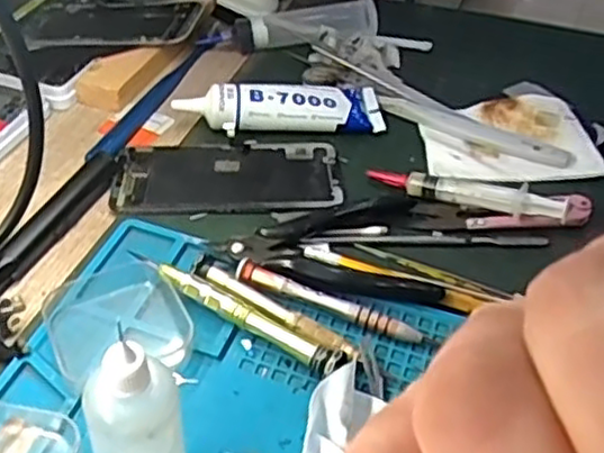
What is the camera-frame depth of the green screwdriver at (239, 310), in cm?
37.0
